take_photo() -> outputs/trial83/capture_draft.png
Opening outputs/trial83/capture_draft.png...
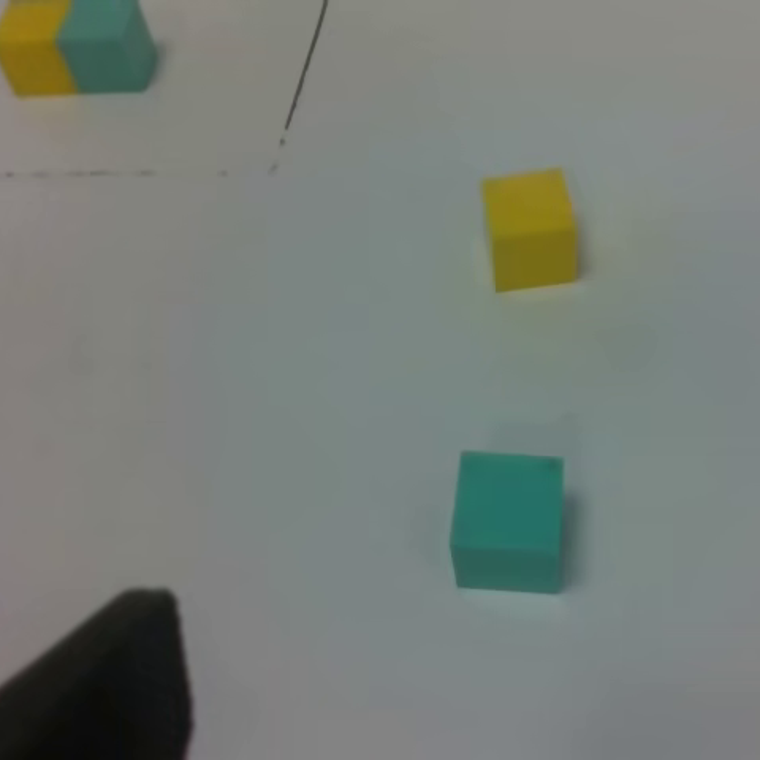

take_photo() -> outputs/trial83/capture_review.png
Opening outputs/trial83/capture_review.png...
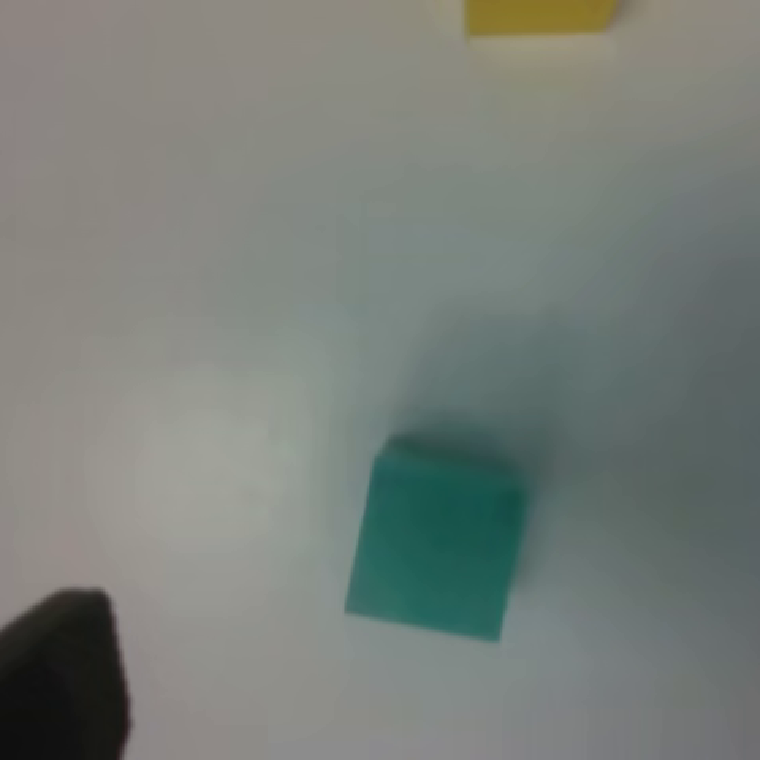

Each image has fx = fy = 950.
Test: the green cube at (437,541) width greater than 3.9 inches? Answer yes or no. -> No
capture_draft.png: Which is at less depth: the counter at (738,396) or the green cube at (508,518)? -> The green cube
